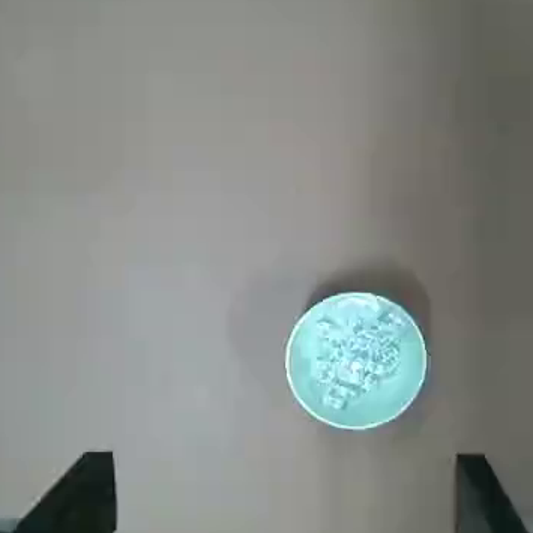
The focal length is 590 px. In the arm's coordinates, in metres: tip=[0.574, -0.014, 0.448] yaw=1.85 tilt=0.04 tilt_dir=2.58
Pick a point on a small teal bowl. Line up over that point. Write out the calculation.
Small teal bowl: at (379, 407)
Where the gripper would land: (305, 280)
Gap right in the image ≈ 0.073 m
Gap up in the image ≈ -0.126 m
Image right, in the arm's axes = (cos(yaw), sin(yaw)) = (cos(1.85), sin(1.85)) = (-0.276, 0.961)
Image up, in the arm's axes = (-sin(yaw), cos(yaw)) = (-0.961, -0.276)
Move = gap right * image right + gap up * image up = 0.073 * (-0.276, 0.961) + (-0.126) * (-0.961, -0.276) = (0.101, 0.105) m
New position = tip + move = (0.574, -0.014) + (0.101, 0.105) = (0.675, 0.091) m
Distance to move = sqrt(0.101^2 + 0.105^2) = 0.146 m
Lined up to begin with (within 0.02 m)? 0.146 >= 0.02, so no
